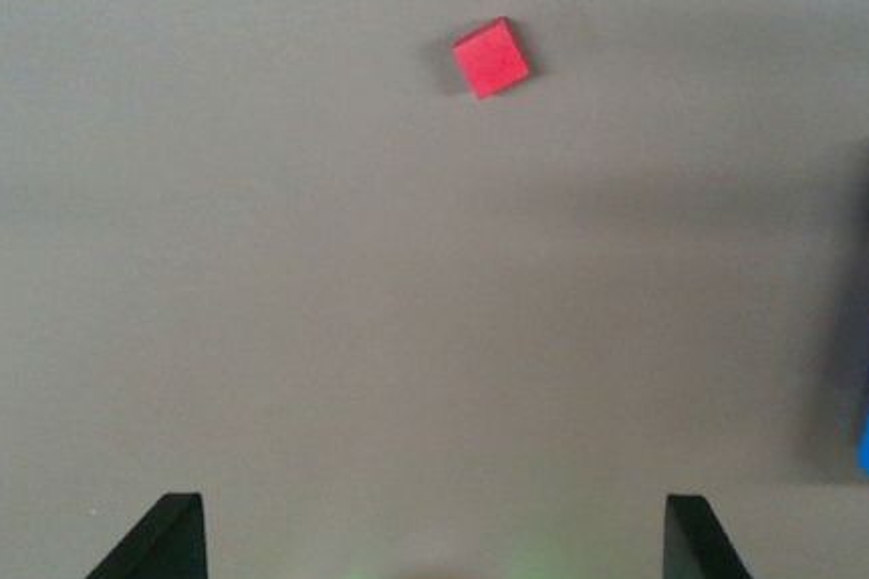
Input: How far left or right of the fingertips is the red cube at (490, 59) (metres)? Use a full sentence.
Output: Centering the tool tip on the red cube at (490, 59) calls for a sideways translation of 0.013 metres to the right.
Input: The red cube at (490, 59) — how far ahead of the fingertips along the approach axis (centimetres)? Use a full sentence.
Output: Along the tool axis, the red cube at (490, 59) sits beyond the tool tip by 31.3 centimetres.
